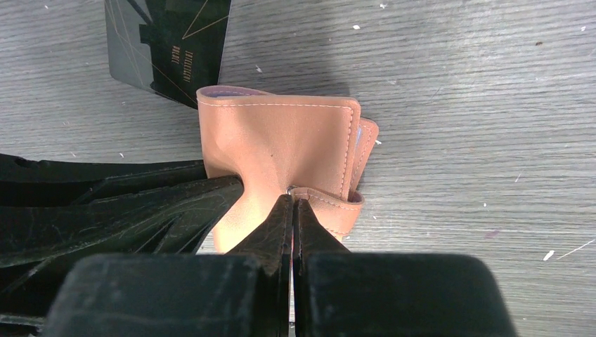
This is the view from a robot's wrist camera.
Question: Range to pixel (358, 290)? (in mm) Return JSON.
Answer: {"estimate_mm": 32}

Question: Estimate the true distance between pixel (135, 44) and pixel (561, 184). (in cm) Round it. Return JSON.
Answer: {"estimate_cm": 21}

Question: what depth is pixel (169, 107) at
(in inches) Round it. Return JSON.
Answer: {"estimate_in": 6}

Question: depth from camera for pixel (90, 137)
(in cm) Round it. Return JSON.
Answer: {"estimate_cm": 18}

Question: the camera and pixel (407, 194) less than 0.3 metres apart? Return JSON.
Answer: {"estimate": true}

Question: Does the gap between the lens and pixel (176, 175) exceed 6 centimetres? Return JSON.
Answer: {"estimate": true}

